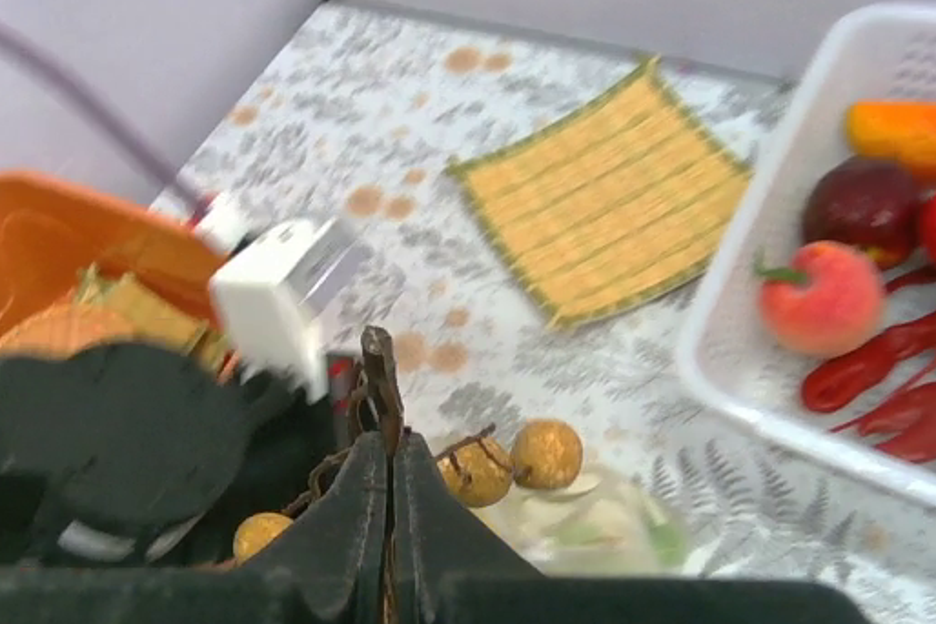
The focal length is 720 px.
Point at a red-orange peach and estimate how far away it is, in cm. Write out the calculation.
Location: (822, 304)
Opposite edges: (803, 248), (842, 353)
Apparent span = √((842 - 803)² + (353 - 248)²) = 112 px
True span ≈ 7.5 cm
Depth = focal length · true span / apparent span = 720 · 7.5 / 112 = 48.2 cm
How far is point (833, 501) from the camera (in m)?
0.47
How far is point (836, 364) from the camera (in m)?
0.47
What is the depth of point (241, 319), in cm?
29.7
